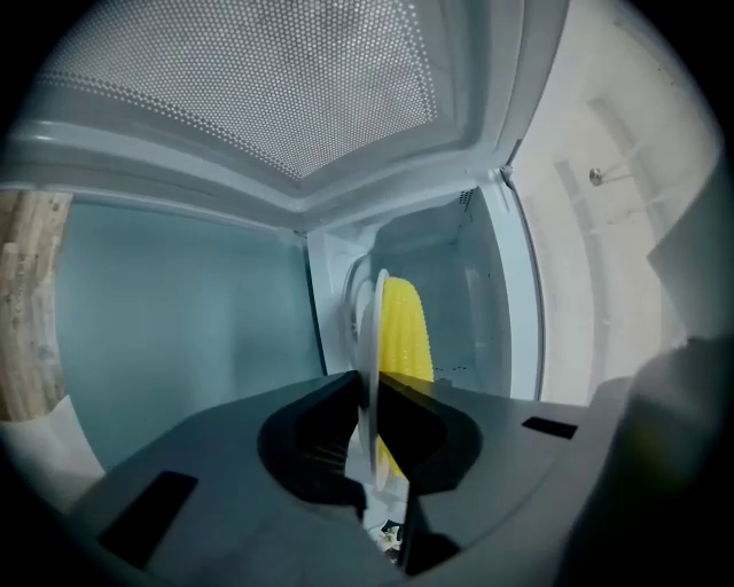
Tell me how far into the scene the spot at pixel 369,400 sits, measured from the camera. 9.0 centimetres
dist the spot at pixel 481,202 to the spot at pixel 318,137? 15.6 centimetres
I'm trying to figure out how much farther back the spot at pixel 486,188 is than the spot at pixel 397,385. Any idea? 4.7 centimetres
